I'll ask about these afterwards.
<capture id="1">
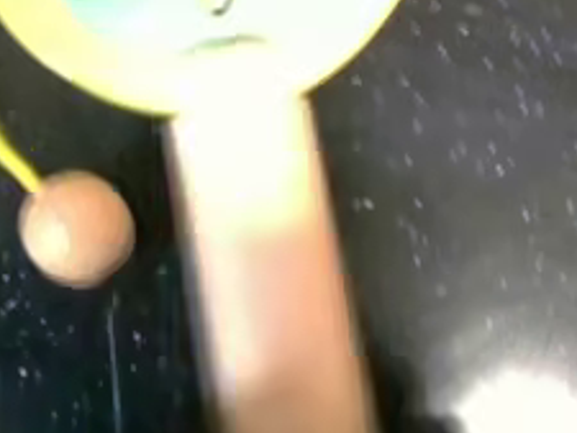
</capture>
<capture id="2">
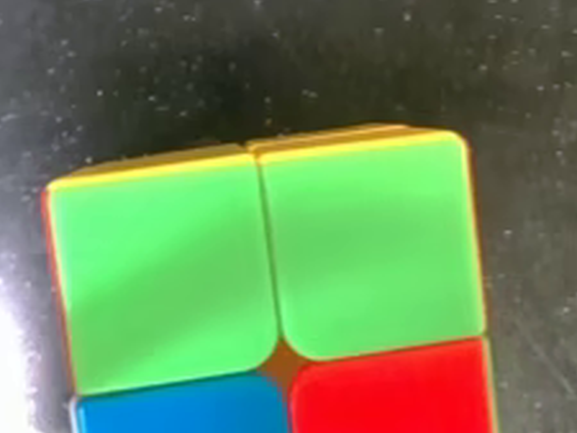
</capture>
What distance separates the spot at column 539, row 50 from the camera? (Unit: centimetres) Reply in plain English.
It's about 14.3 centimetres away.
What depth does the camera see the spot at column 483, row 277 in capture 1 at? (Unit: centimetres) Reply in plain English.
10.3 centimetres.
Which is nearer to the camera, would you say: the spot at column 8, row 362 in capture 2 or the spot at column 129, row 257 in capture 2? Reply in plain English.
Pretty sure it's the spot at column 129, row 257 in capture 2.
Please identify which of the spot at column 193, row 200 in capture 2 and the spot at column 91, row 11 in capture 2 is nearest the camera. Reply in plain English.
The spot at column 193, row 200 in capture 2, by the look of it.
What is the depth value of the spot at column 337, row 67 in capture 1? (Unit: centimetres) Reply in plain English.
It's about 9.3 centimetres away.
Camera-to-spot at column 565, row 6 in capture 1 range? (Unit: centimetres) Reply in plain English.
Roughly 10.2 centimetres.
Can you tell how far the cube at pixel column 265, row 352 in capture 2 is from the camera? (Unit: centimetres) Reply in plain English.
Somewhere near 10.1 centimetres.
